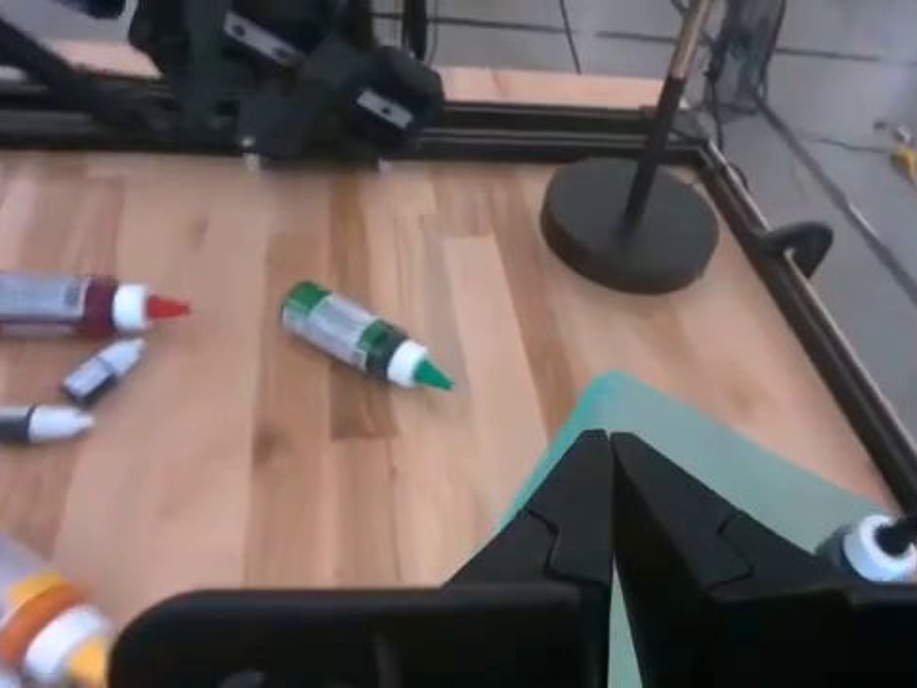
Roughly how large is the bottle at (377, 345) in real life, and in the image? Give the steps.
Real size: about 11.7 cm
Opposite edges: (286, 300), (452, 383)
Size in the image = sqrt((452 - 286)^2 + (383 - 300)^2) = 186 px
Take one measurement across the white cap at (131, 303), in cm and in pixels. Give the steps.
Real size: about 2.9 cm
Opposite edges: (131, 283), (131, 331)
Size in the image = 331 - 283 = 48 px
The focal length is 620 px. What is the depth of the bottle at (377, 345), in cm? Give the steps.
Distance = focal length * real size / size in the image = 620 * 11.7 / 186 = 39.0 cm
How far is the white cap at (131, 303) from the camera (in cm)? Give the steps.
Distance = focal length * real size / size in the image = 620 * 2.9 / 48 = 37.5 cm
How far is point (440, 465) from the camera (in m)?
0.373
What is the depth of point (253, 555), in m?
0.319
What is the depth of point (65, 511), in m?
0.315
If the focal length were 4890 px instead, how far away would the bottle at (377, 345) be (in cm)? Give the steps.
Distance = focal length * real size / size in the image = 4890 * 11.7 / 186 = 307.6 cm
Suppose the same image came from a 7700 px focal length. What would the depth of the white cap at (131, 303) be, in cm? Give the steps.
Distance = focal length * real size / size in the image = 7700 * 2.9 / 48 = 465.2 cm
